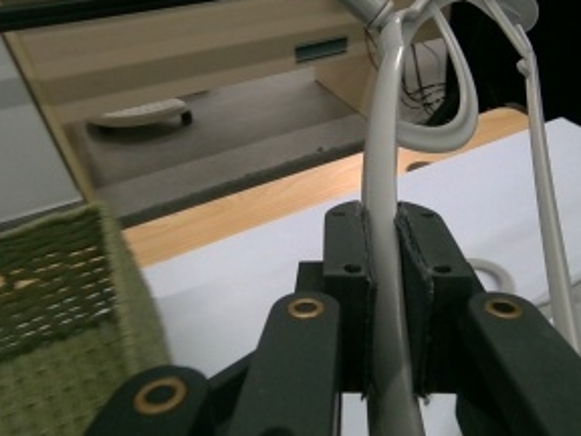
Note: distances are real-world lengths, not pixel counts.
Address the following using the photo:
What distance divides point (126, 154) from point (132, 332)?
164.2 centimetres

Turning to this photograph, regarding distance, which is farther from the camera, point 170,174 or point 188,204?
point 170,174

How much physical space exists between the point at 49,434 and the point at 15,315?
9.6 centimetres

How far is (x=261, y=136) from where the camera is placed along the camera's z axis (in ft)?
5.886

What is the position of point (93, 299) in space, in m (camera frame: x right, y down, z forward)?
(-0.162, 0.068, 0.382)

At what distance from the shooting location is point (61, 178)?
1383 mm

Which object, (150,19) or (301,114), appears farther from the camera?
(301,114)

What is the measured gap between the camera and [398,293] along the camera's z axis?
8.9cm

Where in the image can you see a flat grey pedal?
(142, 114)

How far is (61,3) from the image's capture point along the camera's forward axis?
1082 millimetres

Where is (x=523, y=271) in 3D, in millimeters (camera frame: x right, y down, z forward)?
(229, 53, 408)

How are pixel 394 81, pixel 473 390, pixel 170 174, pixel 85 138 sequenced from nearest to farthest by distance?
pixel 473 390, pixel 394 81, pixel 170 174, pixel 85 138

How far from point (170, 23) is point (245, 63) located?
0.259 m

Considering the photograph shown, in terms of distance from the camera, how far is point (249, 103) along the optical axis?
2016 millimetres

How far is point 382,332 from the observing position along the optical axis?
8.5 centimetres

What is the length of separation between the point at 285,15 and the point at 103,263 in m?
1.254

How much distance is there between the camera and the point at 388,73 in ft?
0.525

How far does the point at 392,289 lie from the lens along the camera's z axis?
0.293 feet
